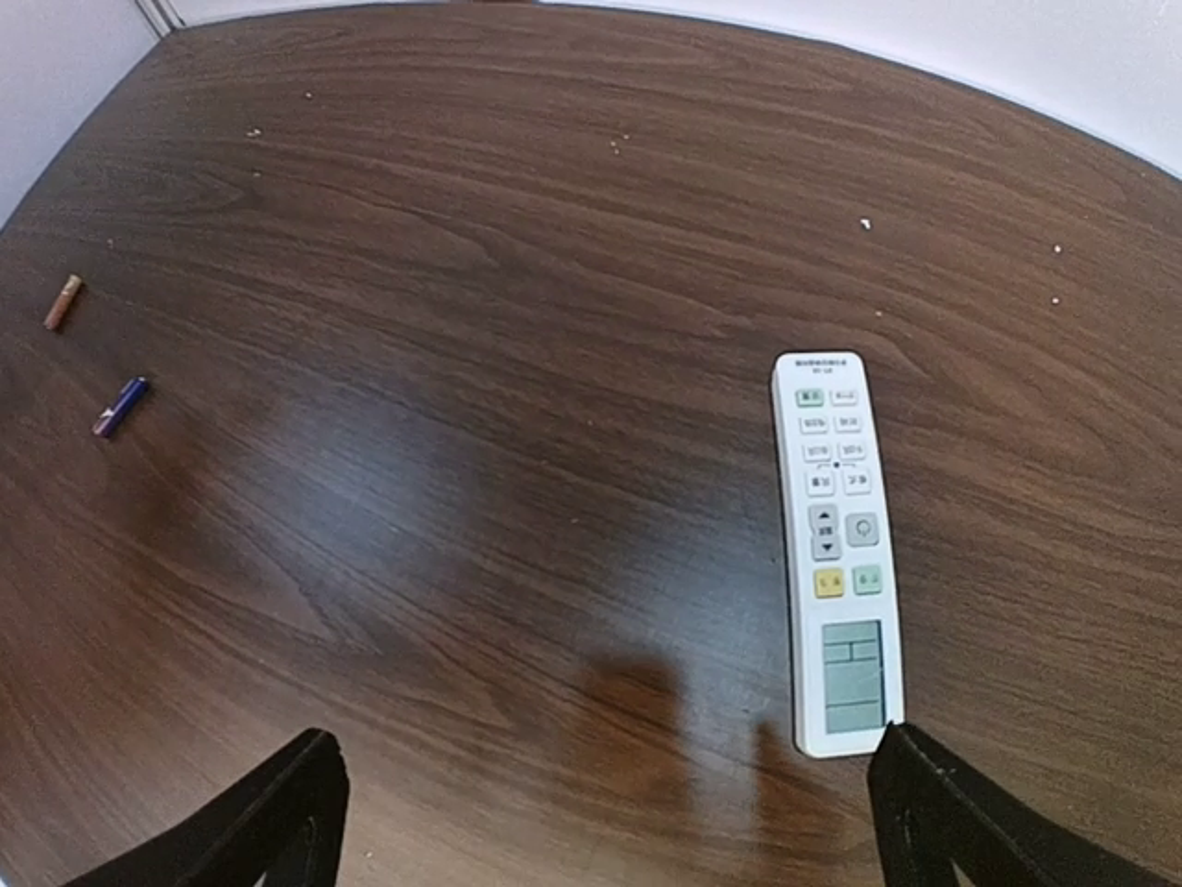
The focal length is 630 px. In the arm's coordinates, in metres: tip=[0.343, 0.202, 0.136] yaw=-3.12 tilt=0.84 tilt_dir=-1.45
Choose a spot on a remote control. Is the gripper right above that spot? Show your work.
Remote control: pixel (843, 551)
Where the gripper would land: (652, 737)
Offset right in the image ≈ 0.069 m
Offset up in the image ≈ 0.059 m
Image right, in the arm's axes = (cos(yaw), sin(yaw)) = (cos(-3.12), sin(-3.12)) = (-1.000, -0.022)
Image up, in the arm's axes = (-sin(yaw), cos(yaw)) = (0.022, -1.000)
Move = offset right × image right + offset up × image up = 0.069 × (-1.000, -0.022) + 0.059 × (0.022, -1.000) = (-0.068, -0.061) m
Goal = tip + move = (0.343, 0.202) + (-0.068, -0.061) = (0.275, 0.141) m
Length of the move = √((-0.068)² + (-0.061)²) = 0.091 m
Lined up (within 0.02 m)? 0.091 ≥ 0.02, so no
